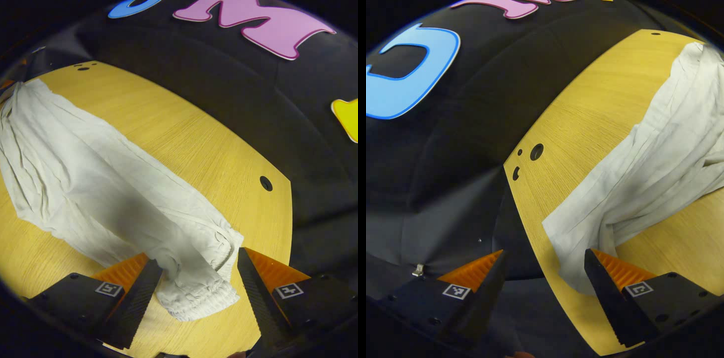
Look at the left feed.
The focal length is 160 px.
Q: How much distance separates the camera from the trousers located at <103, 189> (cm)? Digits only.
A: 21.8
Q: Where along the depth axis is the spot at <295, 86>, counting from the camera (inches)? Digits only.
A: 9.8
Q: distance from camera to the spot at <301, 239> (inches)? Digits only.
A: 18.8
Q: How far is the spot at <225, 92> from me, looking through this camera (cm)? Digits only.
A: 39.4
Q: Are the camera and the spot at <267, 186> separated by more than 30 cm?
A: yes
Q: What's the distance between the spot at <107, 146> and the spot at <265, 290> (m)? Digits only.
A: 0.317
